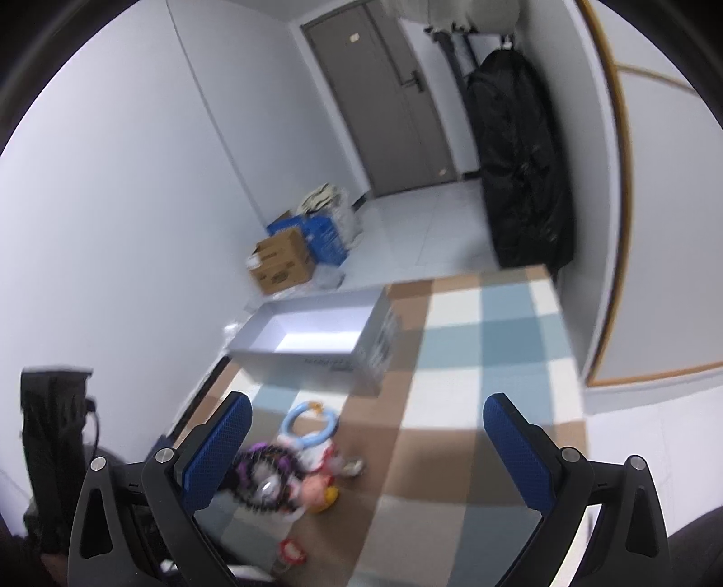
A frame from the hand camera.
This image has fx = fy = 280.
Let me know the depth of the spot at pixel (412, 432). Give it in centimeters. 21.0 cm or so.
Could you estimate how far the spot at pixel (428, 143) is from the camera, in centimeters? Around 204.5 cm.
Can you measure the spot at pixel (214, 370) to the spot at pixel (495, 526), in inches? The distance is about 46.9 in.
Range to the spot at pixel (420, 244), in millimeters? About 1443 mm from the camera.
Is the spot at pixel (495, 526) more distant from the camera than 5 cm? Yes.
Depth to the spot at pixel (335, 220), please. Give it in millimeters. The camera is 1515 mm from the spot at pixel (335, 220).
